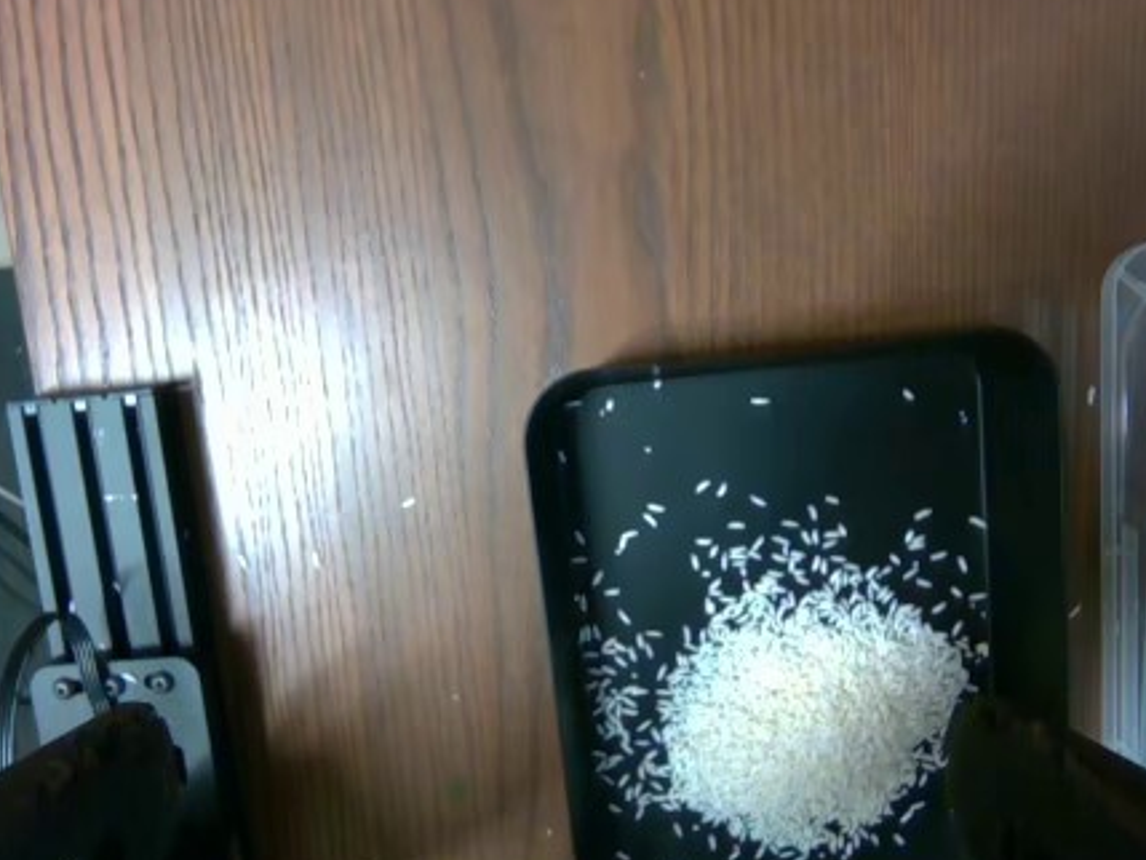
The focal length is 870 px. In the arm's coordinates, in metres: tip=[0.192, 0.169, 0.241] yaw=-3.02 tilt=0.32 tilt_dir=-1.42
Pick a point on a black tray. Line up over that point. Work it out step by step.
Black tray: pixel (575, 439)
Going straight down, the gripper lands at: (556, 439)
Gap right in the image ≈ 0.008 m
Gap up in the image ≈ -0.001 m
Image right, in the arm's axes = (cos(yaw), sin(yaw)) = (cos(-3.02), sin(-3.02)) = (-0.993, -0.121)
Image up, in the arm's axes = (-sin(yaw), cos(yaw)) = (0.121, -0.993)
Move = gap right * image right + gap up * image up = 0.008 * (-0.993, -0.121) + (-0.001) * (0.121, -0.993) = (-0.008, 0.000) m
Goal = tip + move = (0.192, 0.169) + (-0.008, 0.000) = (0.184, 0.169) m
Length of the move = sqrt((-0.008)^2 + 0.000^2) = 0.008 m
Lined up before the move (within 0.02 m)? 0.008 < 0.02, so yes
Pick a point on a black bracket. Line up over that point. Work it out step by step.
Black bracket: pixel (108, 572)
Going straight down, the gripper lands at: (556, 439)
Gap right in the image ≈ -0.176 m
Gap up in the image ≈ -0.056 m
Image right, in the arm's axes = (cos(yaw), sin(yaw)) = (cos(-3.02), sin(-3.02)) = (-0.993, -0.121)
Image up, in the arm's axes = (-sin(yaw), cos(yaw)) = (0.121, -0.993)
Move = gap right * image right + gap up * image up = -0.176 * (-0.993, -0.121) + (-0.056) * (0.121, -0.993) = (0.168, 0.077) m
Goal = tip + move = (0.192, 0.169) + (0.168, 0.077) = (0.360, 0.246) m
Length of the move = sqrt(0.168^2 + 0.077^2) = 0.185 m
Lined up before the move (within 0.02 m)? 0.185 >= 0.02, so no
